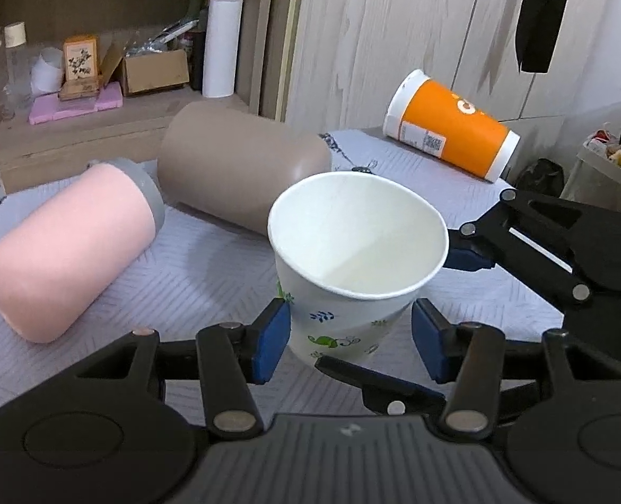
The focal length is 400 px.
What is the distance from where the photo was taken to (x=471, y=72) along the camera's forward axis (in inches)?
29.11

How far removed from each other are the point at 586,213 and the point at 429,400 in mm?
105

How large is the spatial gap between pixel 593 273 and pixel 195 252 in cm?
22.7

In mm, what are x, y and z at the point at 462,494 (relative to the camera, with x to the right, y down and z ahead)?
(20, 35, 45)

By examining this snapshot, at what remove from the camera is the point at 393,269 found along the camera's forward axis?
173mm

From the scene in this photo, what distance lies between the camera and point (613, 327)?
4.49 inches

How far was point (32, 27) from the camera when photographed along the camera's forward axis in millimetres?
537

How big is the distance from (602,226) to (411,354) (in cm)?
12.5

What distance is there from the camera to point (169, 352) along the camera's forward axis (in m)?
0.10

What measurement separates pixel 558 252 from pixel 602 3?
1.33 meters

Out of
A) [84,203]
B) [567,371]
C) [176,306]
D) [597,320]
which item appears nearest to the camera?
[567,371]

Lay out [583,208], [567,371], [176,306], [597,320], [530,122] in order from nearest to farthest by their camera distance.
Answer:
[567,371]
[597,320]
[583,208]
[176,306]
[530,122]

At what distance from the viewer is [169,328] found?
8.21 inches

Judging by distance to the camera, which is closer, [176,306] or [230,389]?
[230,389]

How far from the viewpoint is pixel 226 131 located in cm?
24.1

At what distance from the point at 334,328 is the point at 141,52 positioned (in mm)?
669

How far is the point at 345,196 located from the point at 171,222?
151 millimetres

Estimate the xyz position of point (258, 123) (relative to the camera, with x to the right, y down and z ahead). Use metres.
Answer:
(-0.035, -0.083, 0.248)

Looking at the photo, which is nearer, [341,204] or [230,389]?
[230,389]

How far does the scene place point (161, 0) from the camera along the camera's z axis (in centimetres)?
64.9

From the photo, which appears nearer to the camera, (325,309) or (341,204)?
(325,309)

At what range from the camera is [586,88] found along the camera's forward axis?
1.04 metres

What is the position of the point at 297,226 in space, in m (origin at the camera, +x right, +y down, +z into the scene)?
(-0.006, -0.011, 0.173)
